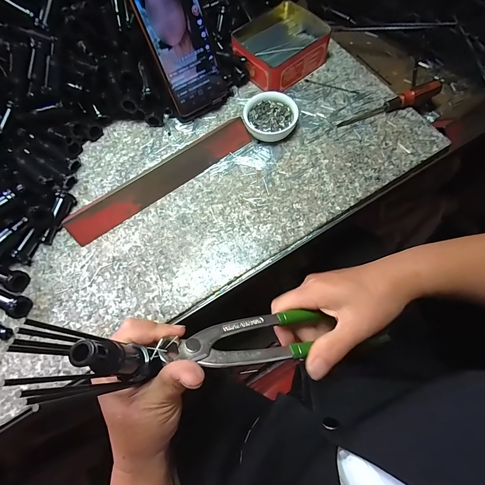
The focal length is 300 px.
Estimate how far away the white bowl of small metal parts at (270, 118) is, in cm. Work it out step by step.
Endpoints: (242, 116), (298, 116)
Actual size ≈ 7.7 cm
Apparent size = 298 - 242 = 56 px
Depth = focal length * actual size / apparent size = 300 * 7.7 / 56 = 41.2 cm
